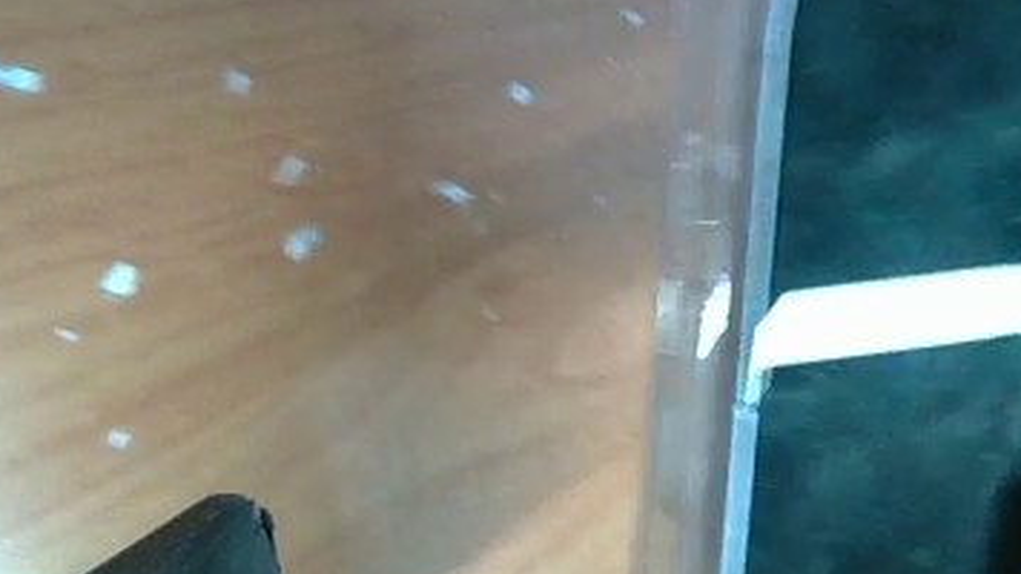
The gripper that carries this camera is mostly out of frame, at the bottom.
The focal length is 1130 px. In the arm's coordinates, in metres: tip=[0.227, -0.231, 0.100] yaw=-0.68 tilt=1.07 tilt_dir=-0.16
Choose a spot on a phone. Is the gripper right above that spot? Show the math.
Phone: at (922, 199)
Where the gripper would land: (73, 432)
Offset right in the image ~ 0.041 m
Offset up in the image ~ 0.031 m
Image right, in the arm's axes = (cos(yaw), sin(yaw)) = (cos(-0.68), sin(-0.68)) = (0.778, -0.629)
Image up, in the arm's axes = (-sin(yaw), cos(yaw)) = (0.629, 0.778)
Move = offset right * image right + offset up * image up = 0.041 * (0.778, -0.629) + 0.031 * (0.629, 0.778) = (0.051, -0.002) m
New position = tip + move = (0.227, -0.231) + (0.051, -0.002) = (0.278, -0.233) m
Distance to move = sqrt(0.051**2 + (-0.002)**2) = 0.051 m
Lined up (within 0.02 m)? 0.051 >= 0.02, so no
